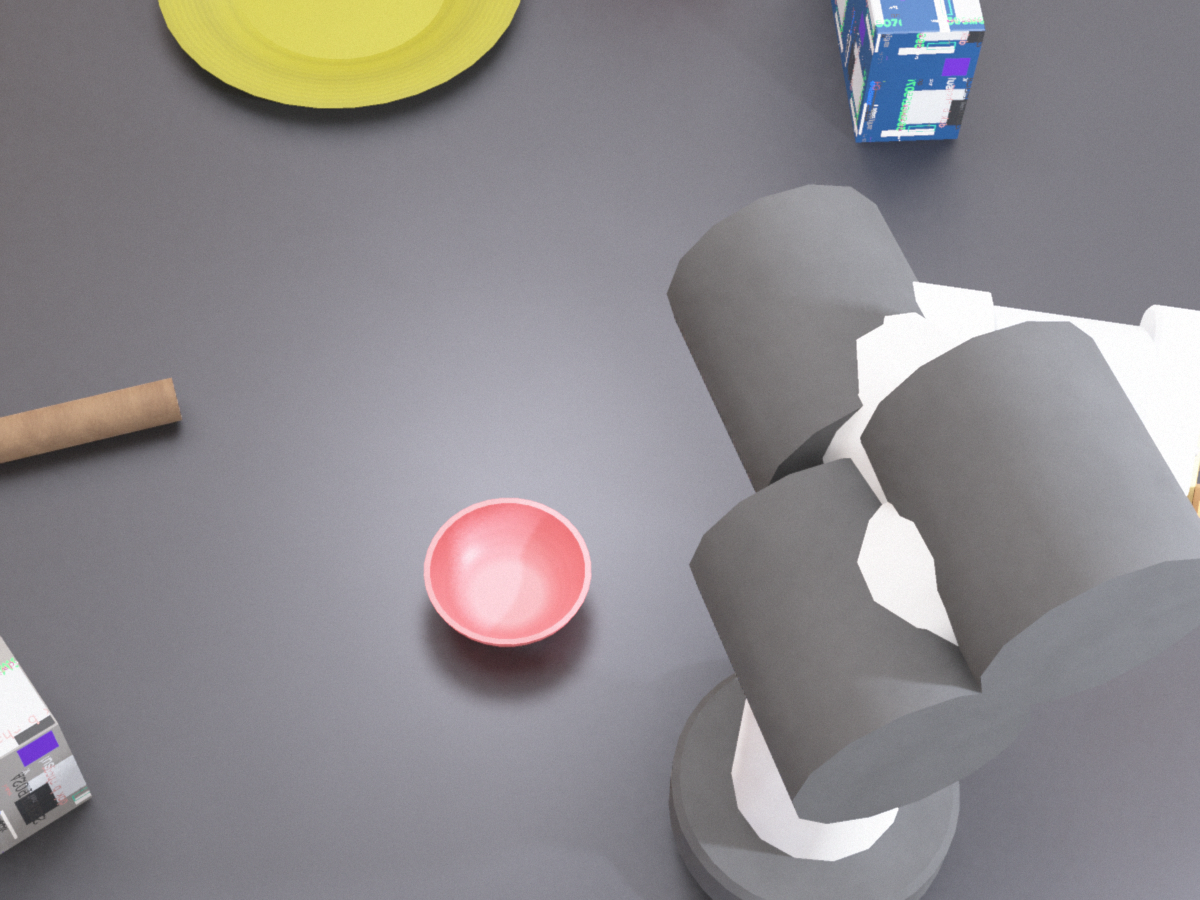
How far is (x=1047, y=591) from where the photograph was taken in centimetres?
79.6

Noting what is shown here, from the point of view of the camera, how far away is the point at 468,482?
116.6cm

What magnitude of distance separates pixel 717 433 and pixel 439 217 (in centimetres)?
22.5

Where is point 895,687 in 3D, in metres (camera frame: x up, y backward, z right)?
(-0.095, -0.837, 0.119)

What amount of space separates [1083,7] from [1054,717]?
1.701 feet

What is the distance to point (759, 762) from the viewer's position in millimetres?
967

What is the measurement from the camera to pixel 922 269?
49.36 inches

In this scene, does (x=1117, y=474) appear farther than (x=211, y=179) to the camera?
No

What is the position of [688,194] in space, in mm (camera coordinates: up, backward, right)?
(157, -1280, 54)

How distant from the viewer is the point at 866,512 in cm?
88.0

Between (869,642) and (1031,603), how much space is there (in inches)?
3.01

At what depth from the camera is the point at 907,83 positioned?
1261 millimetres

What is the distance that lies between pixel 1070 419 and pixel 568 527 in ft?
1.184

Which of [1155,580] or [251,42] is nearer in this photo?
[1155,580]

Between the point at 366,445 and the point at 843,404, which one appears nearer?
the point at 843,404

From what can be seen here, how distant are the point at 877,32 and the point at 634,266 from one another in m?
0.198

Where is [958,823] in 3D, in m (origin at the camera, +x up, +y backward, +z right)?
(-0.191, -1.065, 0.183)

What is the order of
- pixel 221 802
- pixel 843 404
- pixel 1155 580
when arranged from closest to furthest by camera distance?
pixel 1155 580
pixel 843 404
pixel 221 802

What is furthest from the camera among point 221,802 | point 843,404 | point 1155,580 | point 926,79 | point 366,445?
point 926,79

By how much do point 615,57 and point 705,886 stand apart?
56.2 cm

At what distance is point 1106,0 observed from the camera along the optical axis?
4.516 feet

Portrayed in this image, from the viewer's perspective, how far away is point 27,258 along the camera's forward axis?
1241mm

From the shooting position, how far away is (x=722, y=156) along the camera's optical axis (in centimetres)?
129.7
